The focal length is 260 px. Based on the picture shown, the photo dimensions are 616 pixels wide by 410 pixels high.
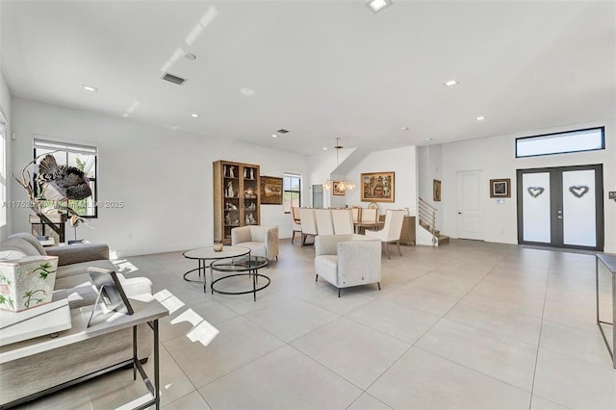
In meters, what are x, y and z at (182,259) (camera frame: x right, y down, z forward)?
(-2.61, 1.13, 5.42)

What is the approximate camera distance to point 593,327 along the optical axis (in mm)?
2504

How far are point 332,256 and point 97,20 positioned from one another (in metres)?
3.67

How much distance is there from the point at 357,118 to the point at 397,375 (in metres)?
4.64

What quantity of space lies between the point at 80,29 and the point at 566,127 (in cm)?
963

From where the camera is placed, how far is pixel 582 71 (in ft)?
11.5

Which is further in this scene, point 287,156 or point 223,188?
point 287,156

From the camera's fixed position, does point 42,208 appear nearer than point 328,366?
No

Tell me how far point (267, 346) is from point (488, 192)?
27.3 feet

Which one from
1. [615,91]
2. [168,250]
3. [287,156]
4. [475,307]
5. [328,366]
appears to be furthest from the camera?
[287,156]

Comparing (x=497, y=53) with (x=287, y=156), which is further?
(x=287, y=156)

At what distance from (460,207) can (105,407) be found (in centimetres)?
946

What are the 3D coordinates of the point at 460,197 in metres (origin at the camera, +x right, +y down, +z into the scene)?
(5.01, -0.24, 8.55)

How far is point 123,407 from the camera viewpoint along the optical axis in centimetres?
155

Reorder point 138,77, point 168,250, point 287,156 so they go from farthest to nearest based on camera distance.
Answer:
1. point 287,156
2. point 168,250
3. point 138,77

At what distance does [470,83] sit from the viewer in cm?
378

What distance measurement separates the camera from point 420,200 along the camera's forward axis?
850cm

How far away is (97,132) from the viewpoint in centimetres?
519

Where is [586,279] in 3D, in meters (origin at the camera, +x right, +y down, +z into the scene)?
(4.36, 1.17, 4.08)

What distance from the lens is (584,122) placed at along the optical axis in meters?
6.14

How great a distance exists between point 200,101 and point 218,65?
4.53 ft

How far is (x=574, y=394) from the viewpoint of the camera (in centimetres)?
165

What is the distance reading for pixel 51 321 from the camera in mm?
1164
